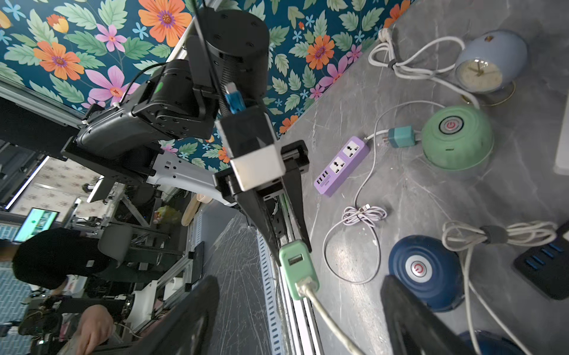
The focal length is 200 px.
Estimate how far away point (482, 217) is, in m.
0.32
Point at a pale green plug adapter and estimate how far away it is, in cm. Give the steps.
Position in the image: (295, 259)
Edge pixels: (284, 274), (313, 265)
Apparent size = √((313 − 284)² + (274 − 265)²) = 30 px
Actual size ≈ 2.6 cm
Depth = focal length × actual size ÷ apparent size = 200 × 2.6 ÷ 30 = 17.3 cm
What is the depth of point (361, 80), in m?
0.61
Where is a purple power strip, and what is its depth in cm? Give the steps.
Position in the image: (348, 158)
Edge pixels: (332, 159), (350, 174)
Apparent size = √((350 − 332)² + (174 − 159)²) = 23 px
Actual size ≈ 5.6 cm
Depth = focal length × actual size ÷ apparent size = 200 × 5.6 ÷ 23 = 48.7 cm
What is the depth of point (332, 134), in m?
0.60
